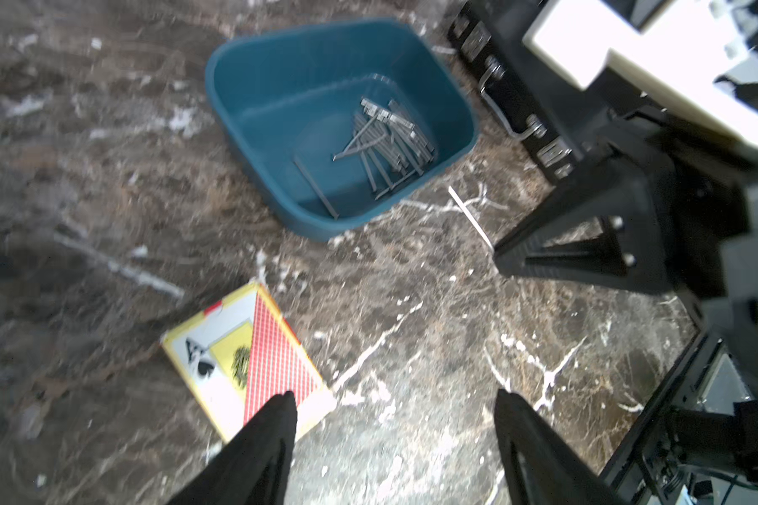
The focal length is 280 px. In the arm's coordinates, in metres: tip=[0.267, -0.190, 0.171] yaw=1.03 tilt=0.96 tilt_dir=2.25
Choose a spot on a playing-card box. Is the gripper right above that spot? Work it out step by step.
Playing-card box: at (245, 354)
Going straight down, the gripper lands at: (315, 390)
Offset right in the picture ≈ -0.050 m
Offset up in the picture ≈ 0.023 m
Picture right, in the arm's axes = (cos(yaw), sin(yaw)) = (cos(1.03), sin(1.03)) = (0.515, 0.857)
Picture up, in the arm's axes = (-sin(yaw), cos(yaw)) = (-0.857, 0.515)
Move = offset right × picture right + offset up × picture up = -0.050 × (0.515, 0.857) + 0.023 × (-0.857, 0.515) = (-0.045, -0.031) m
New position = tip + move = (0.267, -0.190) + (-0.045, -0.031) = (0.222, -0.221) m
Distance to move = √((-0.045)² + (-0.031)²) = 0.055 m
Lined up (within 0.02 m)? 0.055 ≥ 0.02, so no
